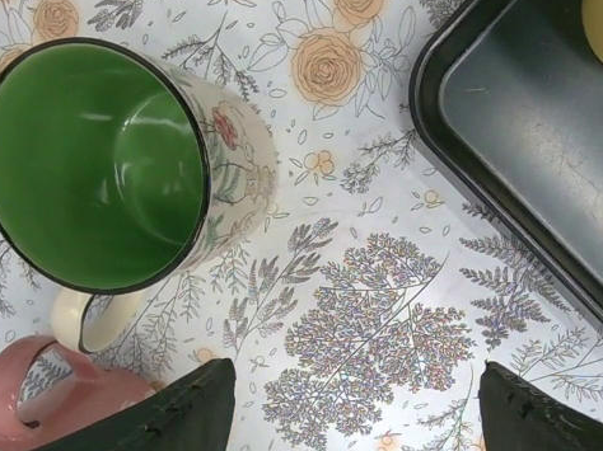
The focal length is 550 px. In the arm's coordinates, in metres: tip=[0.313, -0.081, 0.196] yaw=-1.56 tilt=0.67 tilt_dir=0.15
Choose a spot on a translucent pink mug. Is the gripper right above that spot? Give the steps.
Translucent pink mug: at (98, 390)
Spot straight below the gripper: (389, 272)
Gap right in the picture: about -0.168 m
Gap up in the picture: about -0.067 m
Picture right, in the arm's axes = (cos(yaw), sin(yaw)) = (cos(-1.56), sin(-1.56)) = (0.011, -1.000)
Picture up, in the arm's axes = (-sin(yaw), cos(yaw)) = (1.000, 0.011)
Move = gap right * picture right + gap up * picture up = -0.168 * (0.011, -1.000) + (-0.067) * (1.000, 0.011) = (-0.069, 0.167) m
Goal = tip + move = (0.313, -0.081) + (-0.069, 0.167) = (0.244, 0.086) m
Distance to move = sqrt((-0.069)^2 + 0.167^2) = 0.181 m
Lined up (within 0.02 m)? 0.181 >= 0.02, so no
